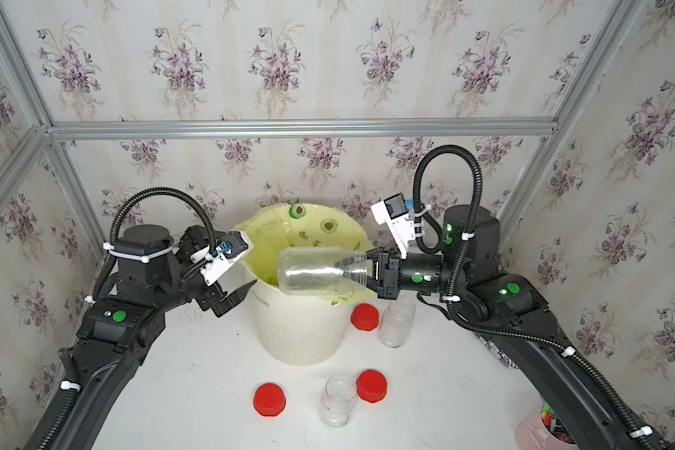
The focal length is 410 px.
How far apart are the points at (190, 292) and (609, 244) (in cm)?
86.8
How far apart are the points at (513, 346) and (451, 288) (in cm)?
10.0
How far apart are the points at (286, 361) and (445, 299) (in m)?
0.52
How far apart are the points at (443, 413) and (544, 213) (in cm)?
58.7
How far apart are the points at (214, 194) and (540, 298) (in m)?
0.86
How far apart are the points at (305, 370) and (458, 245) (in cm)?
55.0
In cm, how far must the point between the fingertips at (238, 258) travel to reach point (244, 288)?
7.7
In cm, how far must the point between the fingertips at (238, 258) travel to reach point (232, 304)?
10.0
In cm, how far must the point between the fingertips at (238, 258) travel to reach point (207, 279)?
10.5
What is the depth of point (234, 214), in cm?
114.3
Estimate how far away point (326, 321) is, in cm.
85.4
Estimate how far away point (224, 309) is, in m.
0.65
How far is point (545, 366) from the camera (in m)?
0.46
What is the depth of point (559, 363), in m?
0.46
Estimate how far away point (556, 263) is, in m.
1.03
